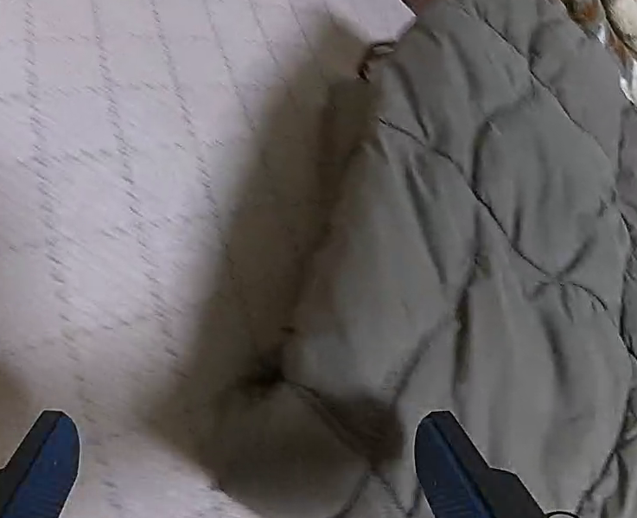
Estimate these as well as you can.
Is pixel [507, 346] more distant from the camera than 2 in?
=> yes
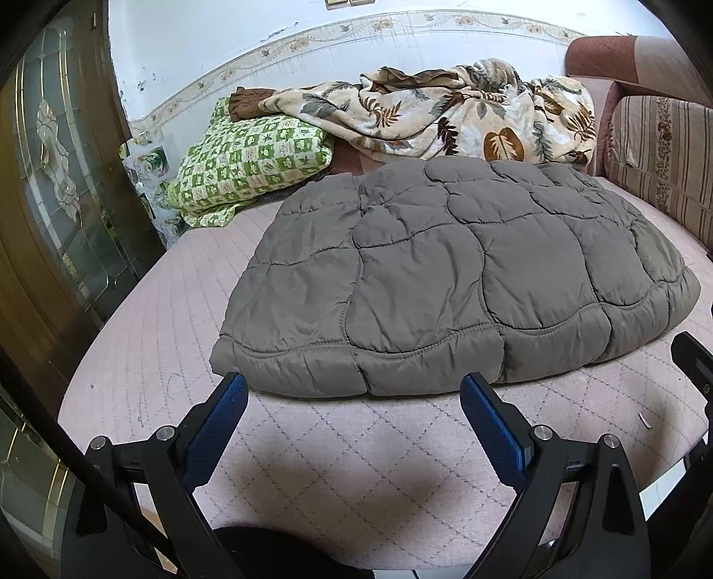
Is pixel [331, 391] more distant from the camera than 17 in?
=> no
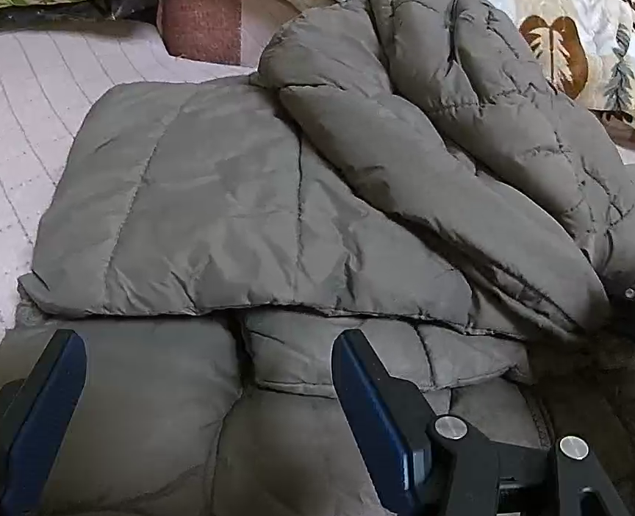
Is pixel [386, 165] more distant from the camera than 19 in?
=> no
